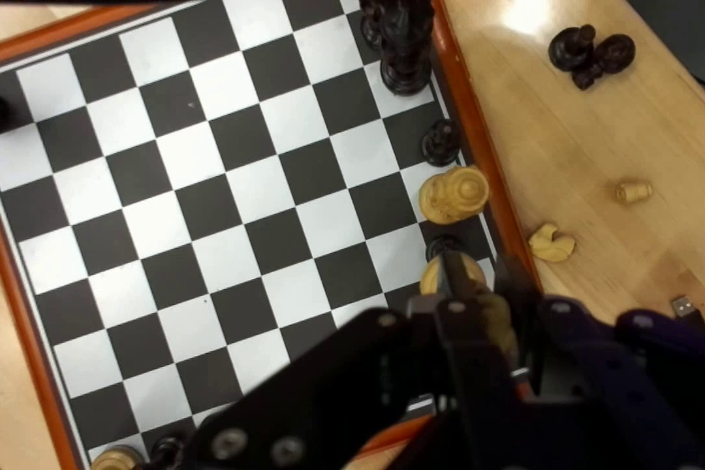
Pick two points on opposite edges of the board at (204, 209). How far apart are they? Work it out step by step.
True size ≈ 35.2 cm
Opposite edges: (5, 278), (467, 120)
Apparent size = √((467 − 5)² + (278 − 120)²) = 488 px
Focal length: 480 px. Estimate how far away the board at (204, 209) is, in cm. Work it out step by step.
Distance from the camera = focal length × true size ÷ apparent size = 480 × 35.2 ÷ 488 = 34.6 cm
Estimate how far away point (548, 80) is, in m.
0.361
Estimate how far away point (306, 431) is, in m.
0.085
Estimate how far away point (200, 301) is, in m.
0.345
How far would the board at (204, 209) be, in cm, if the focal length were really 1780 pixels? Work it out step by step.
Distance from the camera = focal length × true size ÷ apparent size = 1780 × 35.2 ÷ 488 = 128.4 cm
